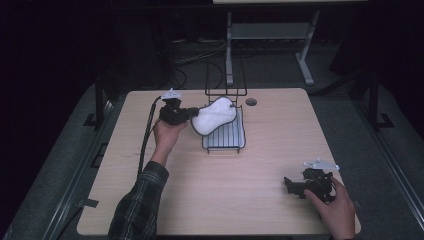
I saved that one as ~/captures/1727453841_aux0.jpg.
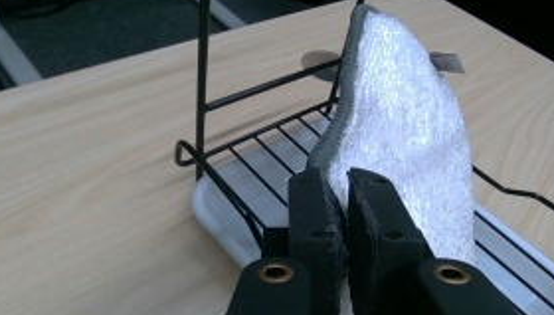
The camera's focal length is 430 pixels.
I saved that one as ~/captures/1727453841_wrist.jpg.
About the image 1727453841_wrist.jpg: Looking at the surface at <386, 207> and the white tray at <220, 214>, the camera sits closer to the surface at <386, 207>.
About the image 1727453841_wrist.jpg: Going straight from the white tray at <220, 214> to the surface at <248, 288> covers 6 in.
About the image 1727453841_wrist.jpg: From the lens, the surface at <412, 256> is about 3 in away.
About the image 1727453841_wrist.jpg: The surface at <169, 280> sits 9 in from the camera.
